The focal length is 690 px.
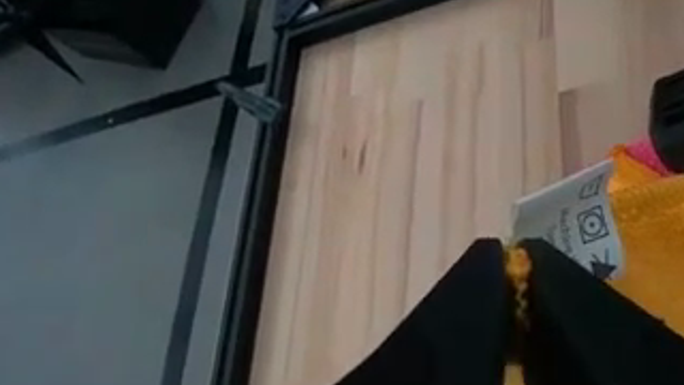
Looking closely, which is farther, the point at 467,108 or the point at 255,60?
the point at 255,60

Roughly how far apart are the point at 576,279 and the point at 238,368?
471 mm

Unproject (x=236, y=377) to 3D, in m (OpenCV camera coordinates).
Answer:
(-0.074, 0.133, 0.528)

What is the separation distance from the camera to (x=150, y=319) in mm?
1944

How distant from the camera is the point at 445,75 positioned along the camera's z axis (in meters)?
0.538

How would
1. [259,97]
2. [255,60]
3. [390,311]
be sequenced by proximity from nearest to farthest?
[390,311]
[259,97]
[255,60]

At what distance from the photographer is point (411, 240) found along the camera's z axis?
1.625ft

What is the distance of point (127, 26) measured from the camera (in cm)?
232.8

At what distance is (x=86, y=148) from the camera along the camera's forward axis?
2481 millimetres

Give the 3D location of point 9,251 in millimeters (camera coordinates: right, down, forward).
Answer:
(-1073, 189, 2490)

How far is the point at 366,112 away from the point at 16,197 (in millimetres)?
2327

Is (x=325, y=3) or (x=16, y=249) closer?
(x=325, y=3)

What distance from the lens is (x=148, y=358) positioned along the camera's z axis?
6.203ft

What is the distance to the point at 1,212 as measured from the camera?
2.620 meters

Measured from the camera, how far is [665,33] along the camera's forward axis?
435 mm

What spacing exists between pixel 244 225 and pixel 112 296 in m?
1.623

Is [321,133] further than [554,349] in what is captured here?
Yes

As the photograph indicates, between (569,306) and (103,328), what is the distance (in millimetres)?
2105

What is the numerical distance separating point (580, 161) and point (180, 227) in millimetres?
1701

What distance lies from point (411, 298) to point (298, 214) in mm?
138

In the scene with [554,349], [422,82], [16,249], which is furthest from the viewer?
[16,249]

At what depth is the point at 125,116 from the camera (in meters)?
2.426

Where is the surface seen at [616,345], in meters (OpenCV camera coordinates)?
(0.028, 0.016, 0.067)
